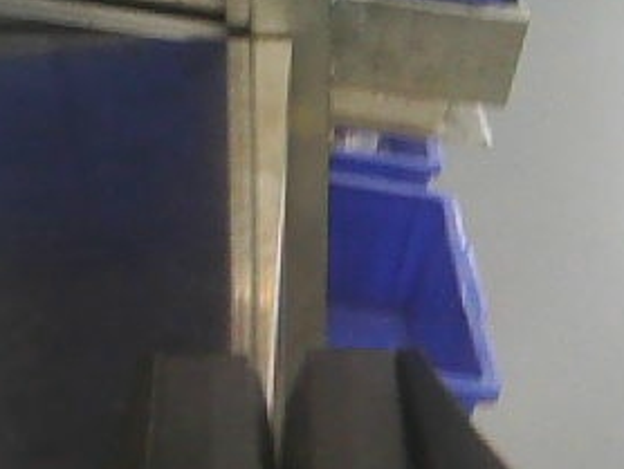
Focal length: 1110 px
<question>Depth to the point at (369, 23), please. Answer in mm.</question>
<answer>~711 millimeters.</answer>
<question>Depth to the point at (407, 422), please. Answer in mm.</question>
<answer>~104 millimeters.</answer>
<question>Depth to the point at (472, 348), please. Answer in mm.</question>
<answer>~1060 millimeters.</answer>
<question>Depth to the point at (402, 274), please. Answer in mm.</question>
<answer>~1314 millimeters.</answer>
